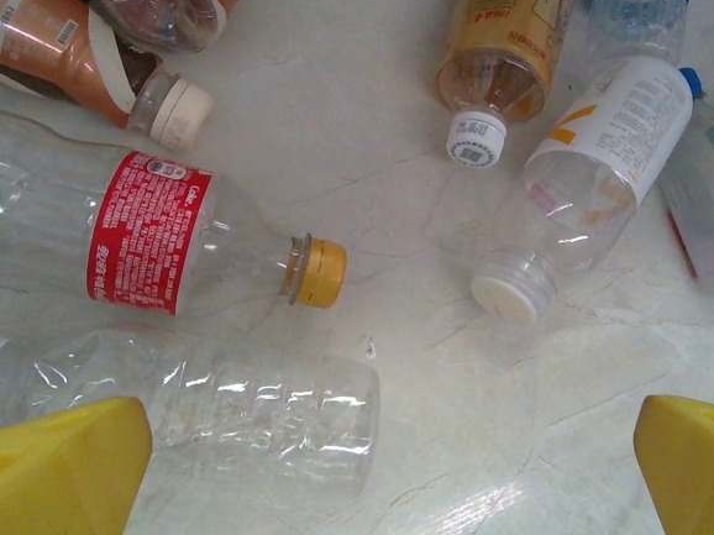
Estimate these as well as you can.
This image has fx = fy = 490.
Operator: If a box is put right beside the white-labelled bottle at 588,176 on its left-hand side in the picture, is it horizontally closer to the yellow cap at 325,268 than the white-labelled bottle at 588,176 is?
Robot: Yes
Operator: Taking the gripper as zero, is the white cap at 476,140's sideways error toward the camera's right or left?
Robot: Right
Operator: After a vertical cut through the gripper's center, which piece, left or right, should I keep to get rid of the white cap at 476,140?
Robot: Left
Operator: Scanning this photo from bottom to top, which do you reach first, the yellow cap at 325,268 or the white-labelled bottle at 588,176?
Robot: The yellow cap
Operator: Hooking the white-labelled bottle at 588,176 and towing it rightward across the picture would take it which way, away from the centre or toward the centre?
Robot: Away from the centre
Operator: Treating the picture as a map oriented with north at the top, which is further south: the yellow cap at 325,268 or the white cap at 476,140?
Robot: The yellow cap
